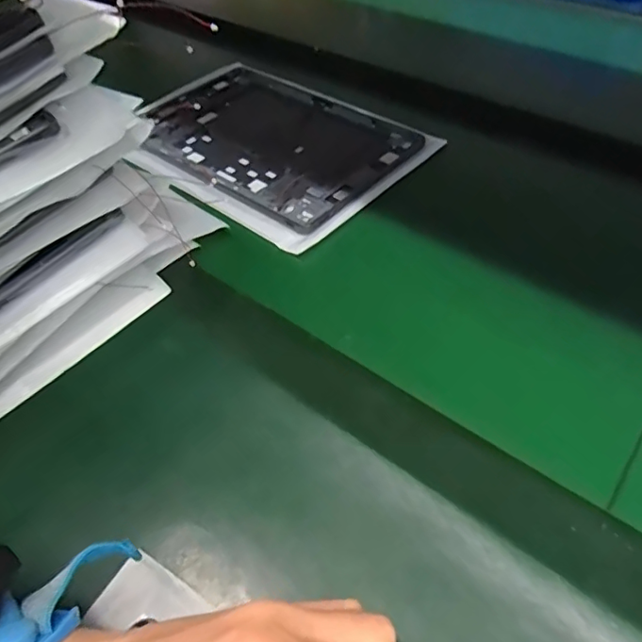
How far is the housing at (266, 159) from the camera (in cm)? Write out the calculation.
Edges: (141, 148), (426, 139)
Real span ≈ 27.1 cm
Span in pixels = √((426 - 141)² + (148 - 139)²) = 285 px
Focal length ≈ 530 px
Distance from the camera = focal length × real span / span in pixels = 530 × 27.1 / 285 = 50.4 cm
